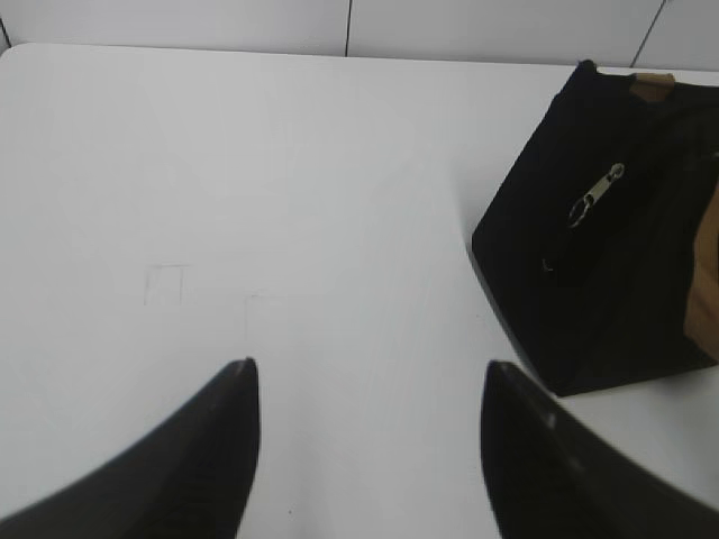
### Would you say the bag at [588, 240] is left or right of the gripper?
right

### In the direction the fingers point, how far is the bag at [588, 240] ahead of the jaws? Answer in cm. Just the number.
22.5

